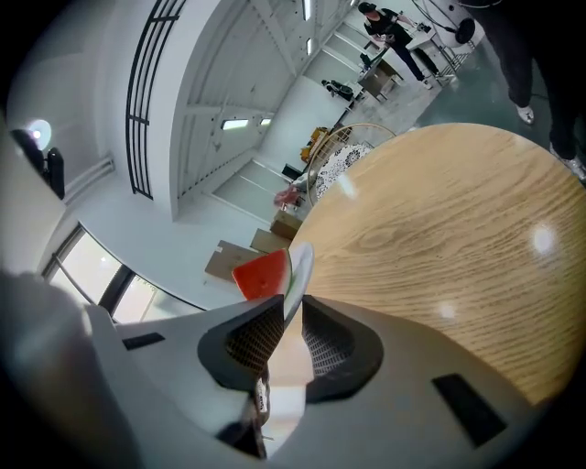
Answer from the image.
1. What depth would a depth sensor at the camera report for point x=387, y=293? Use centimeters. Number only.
11
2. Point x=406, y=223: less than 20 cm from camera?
Yes.
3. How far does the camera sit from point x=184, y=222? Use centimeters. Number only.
228
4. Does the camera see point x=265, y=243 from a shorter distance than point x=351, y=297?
No.
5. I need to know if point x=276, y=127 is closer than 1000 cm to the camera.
Yes.
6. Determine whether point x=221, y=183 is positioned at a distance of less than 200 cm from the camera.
No.
